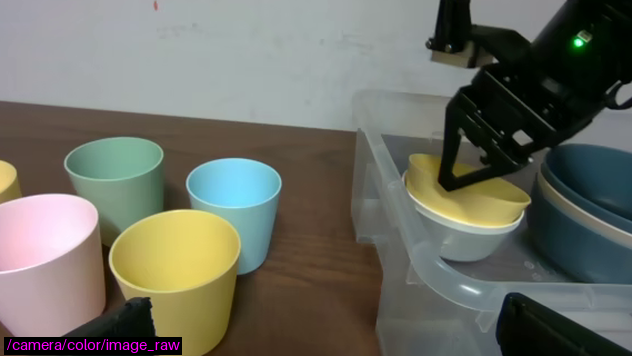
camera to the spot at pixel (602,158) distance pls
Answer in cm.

I'd estimate 39.6 cm.

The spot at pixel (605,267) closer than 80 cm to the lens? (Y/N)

Y

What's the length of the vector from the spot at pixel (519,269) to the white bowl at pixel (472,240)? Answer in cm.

9.3 cm or so.

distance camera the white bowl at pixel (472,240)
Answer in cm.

Looks like 31.5 cm.

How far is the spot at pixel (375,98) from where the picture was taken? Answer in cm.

Roughly 36.9 cm.

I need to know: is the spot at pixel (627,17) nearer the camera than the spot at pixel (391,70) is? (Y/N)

Y

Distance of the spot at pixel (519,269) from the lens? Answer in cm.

Maybe 36.3 cm.

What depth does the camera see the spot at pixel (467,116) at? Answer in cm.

It's about 27.5 cm away.

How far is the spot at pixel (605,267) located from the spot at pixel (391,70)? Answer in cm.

Around 38.2 cm.

